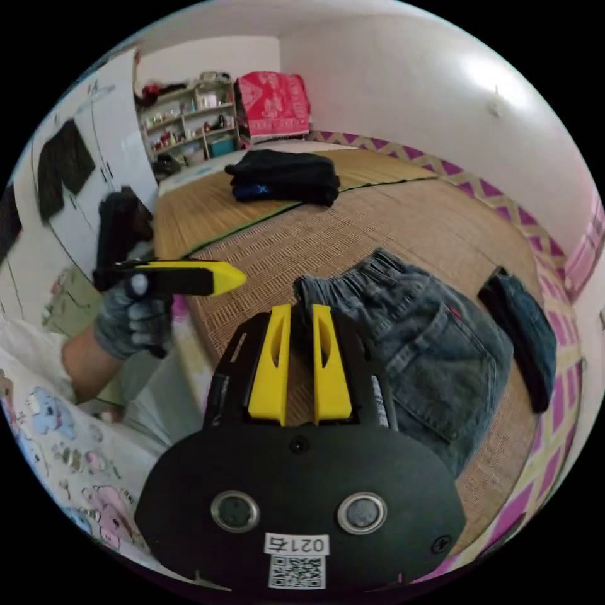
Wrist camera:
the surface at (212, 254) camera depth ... 36cm
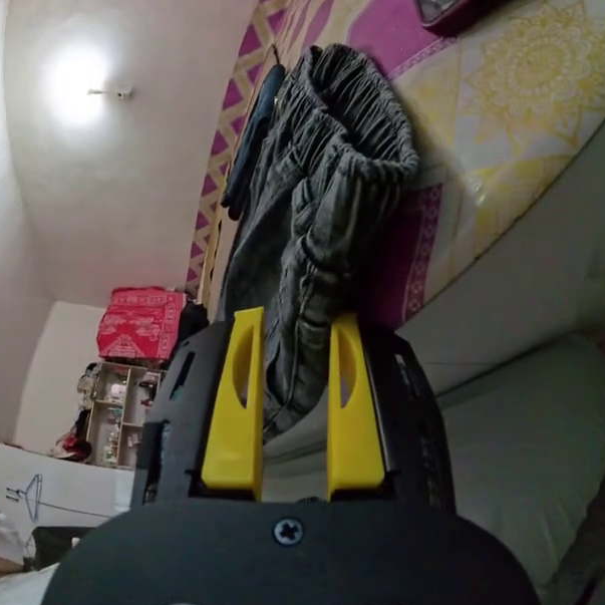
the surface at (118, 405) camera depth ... 248cm
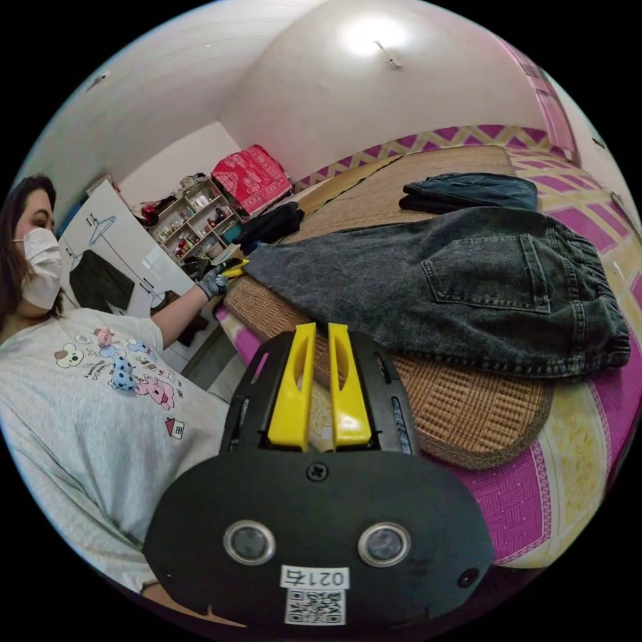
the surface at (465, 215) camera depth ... 23cm
